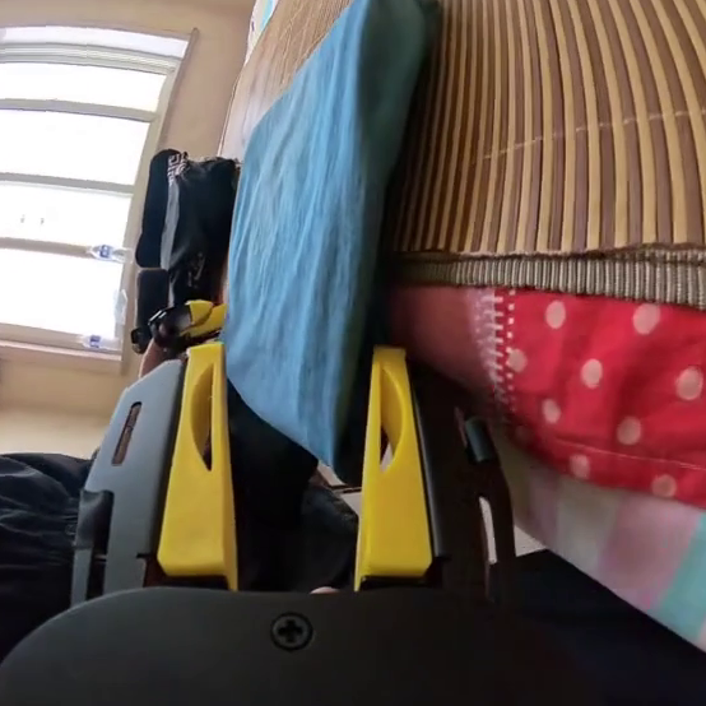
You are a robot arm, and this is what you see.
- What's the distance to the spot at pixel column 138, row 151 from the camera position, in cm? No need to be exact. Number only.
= 178
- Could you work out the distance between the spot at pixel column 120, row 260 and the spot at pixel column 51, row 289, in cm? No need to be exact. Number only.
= 53
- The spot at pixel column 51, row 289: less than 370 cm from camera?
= yes
